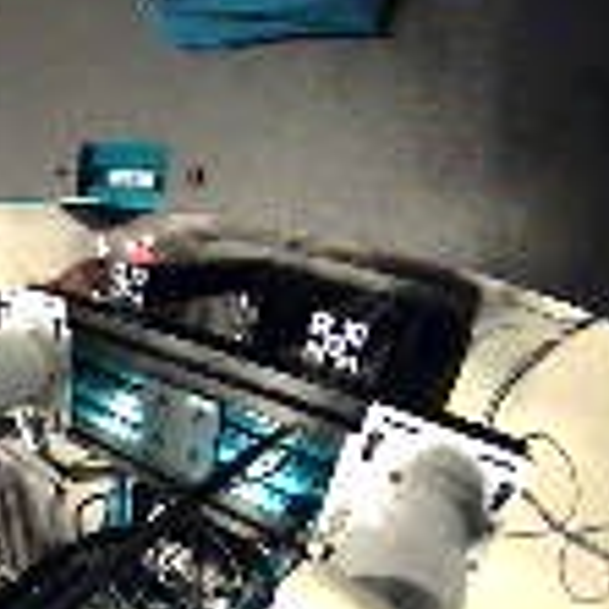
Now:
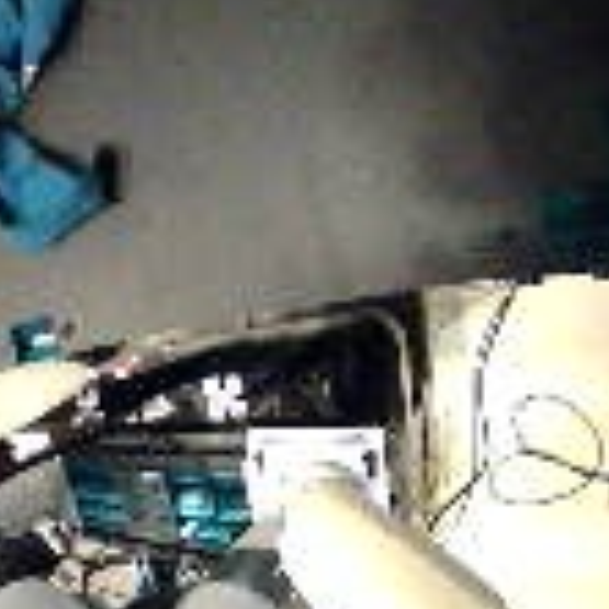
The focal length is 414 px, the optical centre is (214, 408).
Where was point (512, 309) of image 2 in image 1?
[558, 348]
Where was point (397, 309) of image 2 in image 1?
[464, 299]
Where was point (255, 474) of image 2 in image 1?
[356, 455]
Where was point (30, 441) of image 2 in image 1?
[35, 304]
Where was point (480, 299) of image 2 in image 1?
[533, 323]
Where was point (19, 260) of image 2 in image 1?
[141, 54]
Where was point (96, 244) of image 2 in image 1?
[309, 75]
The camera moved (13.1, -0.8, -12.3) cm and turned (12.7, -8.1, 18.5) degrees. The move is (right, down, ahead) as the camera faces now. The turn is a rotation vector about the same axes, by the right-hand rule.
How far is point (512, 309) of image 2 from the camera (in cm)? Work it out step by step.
In image 1: (558, 348)
Lens distortion: too large to triangulate
Depth by eye ≈ 80.2 cm
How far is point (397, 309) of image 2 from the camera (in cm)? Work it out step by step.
In image 1: (464, 299)
Lens distortion: too large to triangulate
Depth by eye ≈ 95.1 cm
